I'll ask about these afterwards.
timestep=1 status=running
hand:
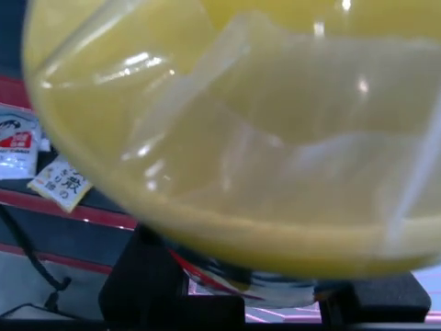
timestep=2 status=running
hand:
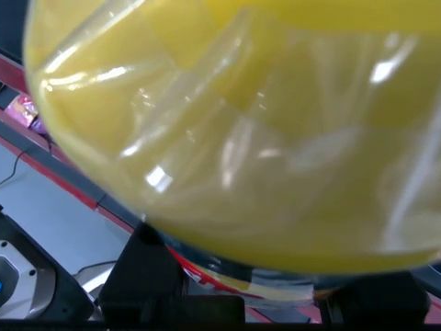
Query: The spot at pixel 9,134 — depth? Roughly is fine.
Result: 54 inches
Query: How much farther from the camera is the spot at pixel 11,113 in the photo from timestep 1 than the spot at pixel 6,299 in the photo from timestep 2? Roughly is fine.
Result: 14 inches
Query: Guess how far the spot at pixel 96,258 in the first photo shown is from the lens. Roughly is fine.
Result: 41 inches
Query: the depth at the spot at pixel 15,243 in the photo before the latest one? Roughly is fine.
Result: 41 inches
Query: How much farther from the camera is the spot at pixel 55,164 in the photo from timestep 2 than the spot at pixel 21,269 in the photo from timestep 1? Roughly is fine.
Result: 8 inches
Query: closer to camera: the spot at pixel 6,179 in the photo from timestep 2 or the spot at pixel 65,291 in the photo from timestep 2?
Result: the spot at pixel 65,291 in the photo from timestep 2
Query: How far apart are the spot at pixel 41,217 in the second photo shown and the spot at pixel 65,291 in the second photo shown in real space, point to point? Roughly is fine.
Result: 39 inches
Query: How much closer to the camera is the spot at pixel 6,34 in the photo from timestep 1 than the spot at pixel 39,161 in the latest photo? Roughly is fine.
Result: 36 inches
